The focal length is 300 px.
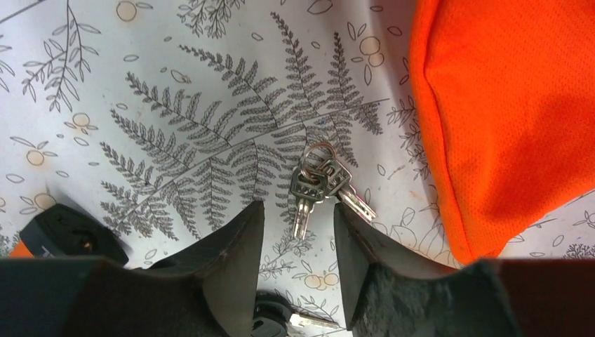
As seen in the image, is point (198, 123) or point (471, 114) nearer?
point (471, 114)

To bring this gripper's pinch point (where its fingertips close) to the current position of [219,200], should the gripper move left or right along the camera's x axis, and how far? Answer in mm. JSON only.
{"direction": "left", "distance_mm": 41}

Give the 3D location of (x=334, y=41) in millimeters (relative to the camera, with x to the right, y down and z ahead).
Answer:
(15, -57, 131)

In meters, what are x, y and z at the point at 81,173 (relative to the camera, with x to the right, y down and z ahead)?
(-0.111, 0.001, 0.153)

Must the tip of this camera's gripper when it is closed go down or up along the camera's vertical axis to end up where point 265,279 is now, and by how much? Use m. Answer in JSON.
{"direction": "down", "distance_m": 0.042}

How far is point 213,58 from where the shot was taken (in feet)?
0.442

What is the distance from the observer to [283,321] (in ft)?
0.550

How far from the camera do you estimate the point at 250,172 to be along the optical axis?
151 mm

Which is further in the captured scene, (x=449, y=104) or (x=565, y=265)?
(x=449, y=104)

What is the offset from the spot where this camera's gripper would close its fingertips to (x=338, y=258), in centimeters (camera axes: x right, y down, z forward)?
(1.7, 1.9, -1.8)

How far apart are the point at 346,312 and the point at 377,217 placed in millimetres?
59

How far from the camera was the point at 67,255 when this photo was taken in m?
0.139

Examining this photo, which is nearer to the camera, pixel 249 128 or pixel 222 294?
pixel 222 294

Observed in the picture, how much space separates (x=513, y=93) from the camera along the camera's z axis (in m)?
0.109

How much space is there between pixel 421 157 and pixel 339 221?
0.177ft

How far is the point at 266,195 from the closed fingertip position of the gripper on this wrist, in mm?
19

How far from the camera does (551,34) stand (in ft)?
0.324

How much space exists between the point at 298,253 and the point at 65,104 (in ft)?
0.446

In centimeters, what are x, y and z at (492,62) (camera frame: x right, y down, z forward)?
(6.5, -3.7, 10.1)

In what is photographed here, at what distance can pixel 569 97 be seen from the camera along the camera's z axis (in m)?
0.110

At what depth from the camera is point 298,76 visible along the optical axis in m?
0.136

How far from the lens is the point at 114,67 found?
0.449 feet

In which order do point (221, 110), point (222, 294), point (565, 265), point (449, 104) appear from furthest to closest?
point (221, 110), point (449, 104), point (222, 294), point (565, 265)

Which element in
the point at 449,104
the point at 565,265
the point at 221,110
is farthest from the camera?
the point at 221,110

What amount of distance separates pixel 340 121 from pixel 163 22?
8.9cm

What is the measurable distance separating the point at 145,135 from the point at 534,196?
0.553 ft

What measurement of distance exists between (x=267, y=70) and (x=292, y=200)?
0.064 metres
